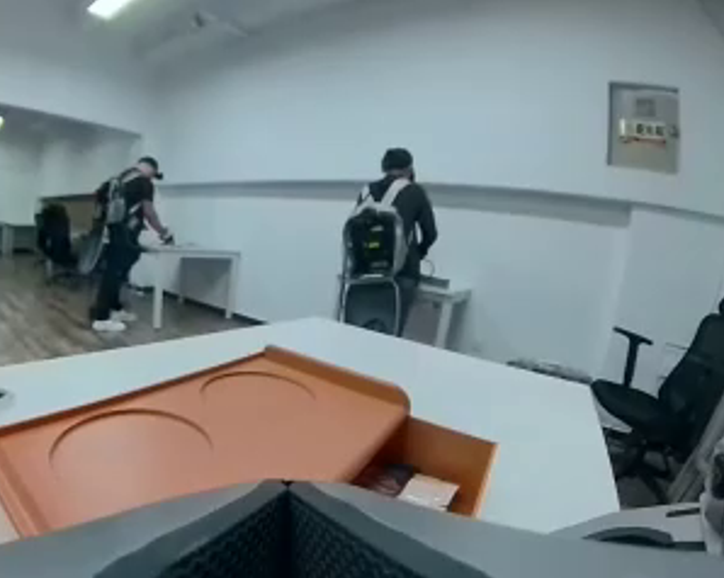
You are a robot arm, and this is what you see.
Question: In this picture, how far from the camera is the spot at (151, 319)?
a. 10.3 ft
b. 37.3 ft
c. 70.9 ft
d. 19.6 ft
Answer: a. 10.3 ft

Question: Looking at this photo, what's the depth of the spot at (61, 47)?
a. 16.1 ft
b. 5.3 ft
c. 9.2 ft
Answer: c. 9.2 ft

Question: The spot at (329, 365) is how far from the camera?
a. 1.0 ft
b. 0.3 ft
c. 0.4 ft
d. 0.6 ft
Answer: a. 1.0 ft

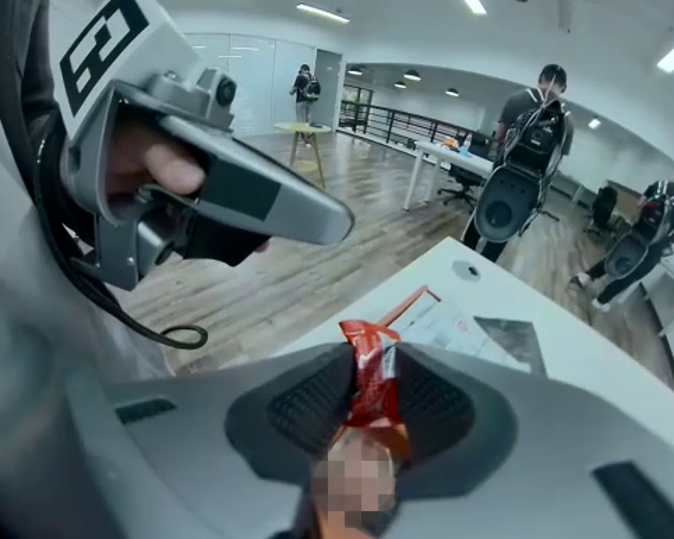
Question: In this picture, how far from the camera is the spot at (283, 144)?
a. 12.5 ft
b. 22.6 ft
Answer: a. 12.5 ft

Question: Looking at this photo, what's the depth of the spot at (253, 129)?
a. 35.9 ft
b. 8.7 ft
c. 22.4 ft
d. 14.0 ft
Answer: d. 14.0 ft

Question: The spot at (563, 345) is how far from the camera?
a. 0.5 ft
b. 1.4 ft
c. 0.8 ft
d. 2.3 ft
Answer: c. 0.8 ft

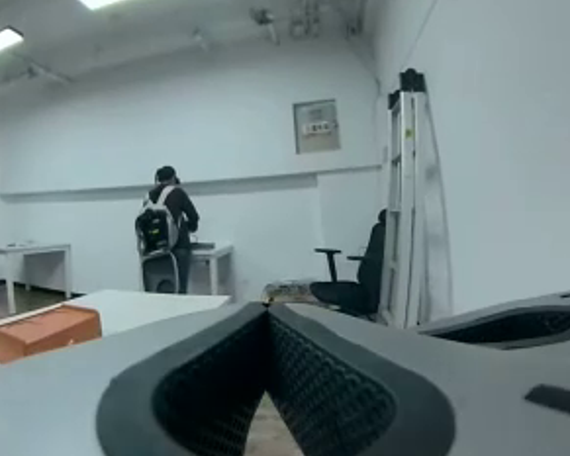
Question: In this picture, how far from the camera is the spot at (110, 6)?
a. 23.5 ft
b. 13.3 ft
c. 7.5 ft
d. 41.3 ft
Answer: c. 7.5 ft

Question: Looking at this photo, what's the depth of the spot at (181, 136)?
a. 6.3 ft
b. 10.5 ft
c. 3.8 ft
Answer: b. 10.5 ft

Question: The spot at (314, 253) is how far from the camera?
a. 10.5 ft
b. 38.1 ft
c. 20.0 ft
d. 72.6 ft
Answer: a. 10.5 ft

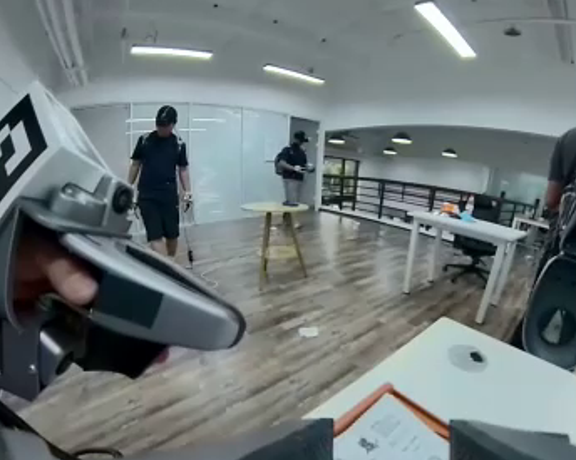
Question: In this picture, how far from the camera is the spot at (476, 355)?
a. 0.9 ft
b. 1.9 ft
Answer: a. 0.9 ft

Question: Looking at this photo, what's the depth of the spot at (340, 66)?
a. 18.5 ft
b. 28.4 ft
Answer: a. 18.5 ft

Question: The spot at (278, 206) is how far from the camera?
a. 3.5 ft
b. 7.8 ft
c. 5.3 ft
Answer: b. 7.8 ft

